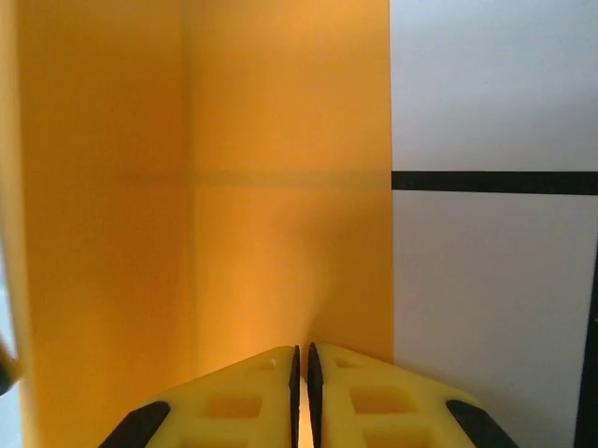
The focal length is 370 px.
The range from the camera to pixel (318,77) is 8.2 centimetres.
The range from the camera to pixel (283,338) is 9.5 centimetres.
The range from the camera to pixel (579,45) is 5.9 centimetres.
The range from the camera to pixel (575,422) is 6.5 centimetres.
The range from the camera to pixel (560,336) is 6.5 centimetres.
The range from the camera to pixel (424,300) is 7.6 centimetres.
